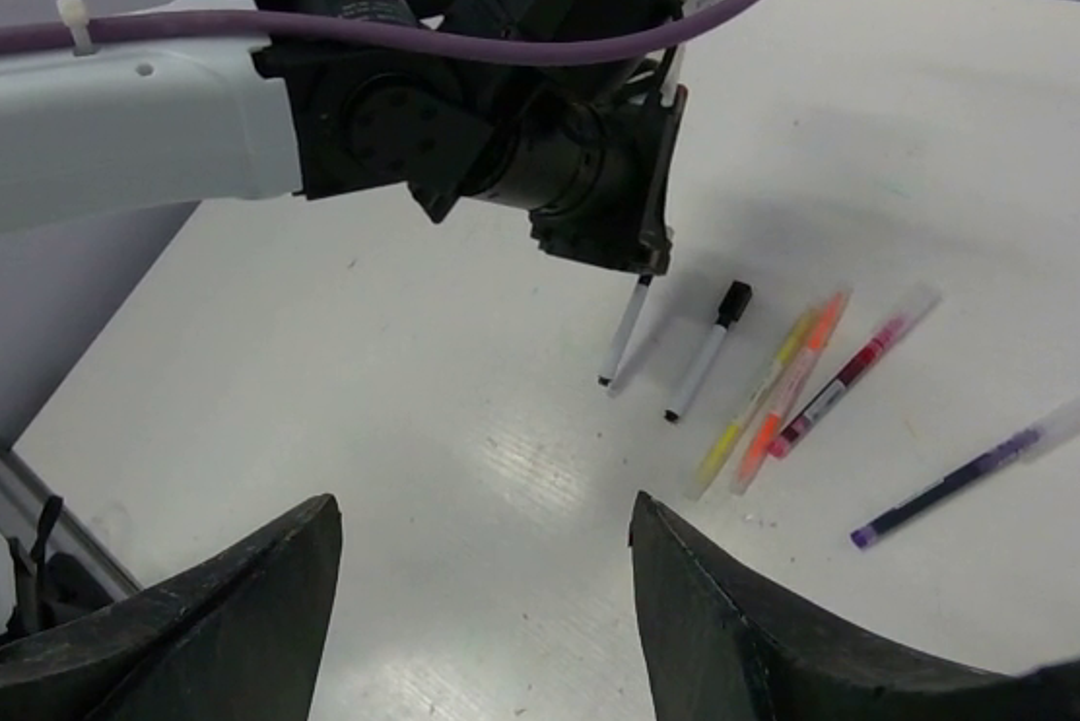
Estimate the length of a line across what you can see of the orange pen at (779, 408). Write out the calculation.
True span ≈ 15.1 cm
Opposite edges: (734, 491), (846, 288)
Span in pixels = √((846 - 734)² + (491 - 288)²) = 232 px
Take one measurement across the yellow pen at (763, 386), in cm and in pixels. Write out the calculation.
True span ≈ 14.5 cm
Opposite edges: (691, 495), (816, 307)
Span in pixels = √((816 - 691)² + (495 - 307)²) = 226 px
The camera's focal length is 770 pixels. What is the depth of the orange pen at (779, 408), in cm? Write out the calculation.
Distance = focal length · true span / span in pixels = 770 · 15.1 / 232 = 50.1 cm
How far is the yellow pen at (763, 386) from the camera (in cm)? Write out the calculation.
Distance = focal length · true span / span in pixels = 770 · 14.5 / 226 = 49.4 cm
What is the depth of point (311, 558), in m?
0.130
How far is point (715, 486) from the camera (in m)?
0.466
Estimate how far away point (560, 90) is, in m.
0.308
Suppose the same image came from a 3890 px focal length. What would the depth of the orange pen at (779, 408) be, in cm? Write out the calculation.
Distance = focal length · true span / span in pixels = 3890 · 15.1 / 232 = 253.2 cm
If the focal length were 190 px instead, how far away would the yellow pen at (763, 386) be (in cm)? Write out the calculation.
Distance = focal length · true span / span in pixels = 190 · 14.5 / 226 = 12.2 cm
